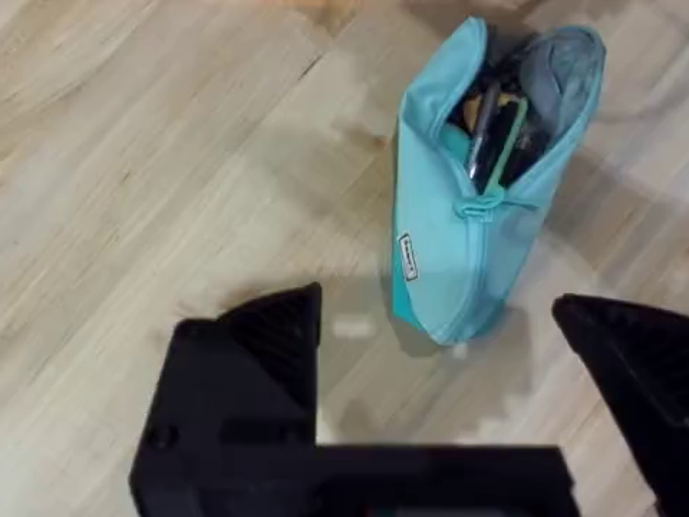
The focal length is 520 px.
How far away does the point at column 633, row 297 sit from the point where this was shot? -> 410 millimeters
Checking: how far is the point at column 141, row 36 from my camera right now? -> 439 millimeters
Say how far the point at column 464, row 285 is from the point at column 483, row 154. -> 112 millimeters
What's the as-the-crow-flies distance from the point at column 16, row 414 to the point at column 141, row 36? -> 324 millimeters
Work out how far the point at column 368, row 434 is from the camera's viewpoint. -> 395 millimeters
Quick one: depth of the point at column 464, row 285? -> 335 millimeters
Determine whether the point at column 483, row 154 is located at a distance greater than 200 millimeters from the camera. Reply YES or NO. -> YES
